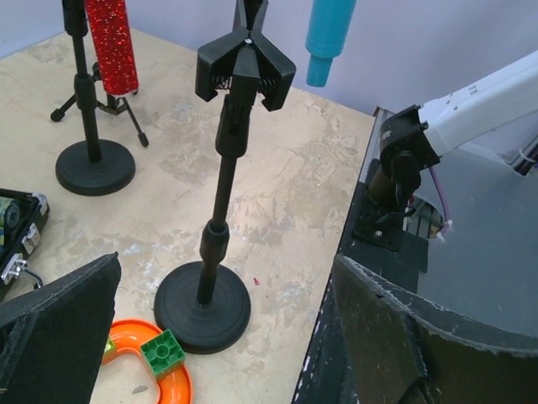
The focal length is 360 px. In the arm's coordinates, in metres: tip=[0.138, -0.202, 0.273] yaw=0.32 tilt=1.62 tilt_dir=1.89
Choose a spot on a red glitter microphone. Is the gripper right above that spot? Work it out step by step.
Red glitter microphone: at (122, 61)
Spot straight below the gripper: below the image
Offset right in the image ~ -0.112 m
Offset up in the image ~ 0.291 m
Image right, in the arm's axes = (cos(yaw), sin(yaw)) = (cos(0.32), sin(0.32)) = (0.949, 0.315)
Image up, in the arm's axes = (-sin(yaw), cos(yaw)) = (-0.315, 0.949)
Move = offset right * image right + offset up * image up = -0.112 * (0.949, 0.315) + 0.291 * (-0.315, 0.949) = (-0.198, 0.241) m
Goal = tip + move = (0.138, -0.202) + (-0.198, 0.241) = (-0.060, 0.039) m
Length of the move = sqrt((-0.198)**2 + 0.241**2) = 0.312 m
Lined up (within 0.02 m)? 0.312 >= 0.02, so no
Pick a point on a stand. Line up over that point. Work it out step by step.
Stand: at (94, 163)
Spot straight below the gripper: below the image
Offset right in the image ~ -0.172 m
Offset up in the image ~ 0.321 m
Image right, in the arm's axes = (cos(yaw), sin(yaw)) = (cos(0.32), sin(0.32)) = (0.949, 0.315)
Image up, in the arm's axes = (-sin(yaw), cos(yaw)) = (-0.315, 0.949)
Move = offset right * image right + offset up * image up = -0.172 * (0.949, 0.315) + 0.321 * (-0.315, 0.949) = (-0.264, 0.250) m
Goal = tip + move = (0.138, -0.202) + (-0.264, 0.250) = (-0.126, 0.048) m
Length of the move = sqrt((-0.264)**2 + 0.250**2) = 0.364 m
Already lined up (within 0.02 m)? 0.364 >= 0.02, so no
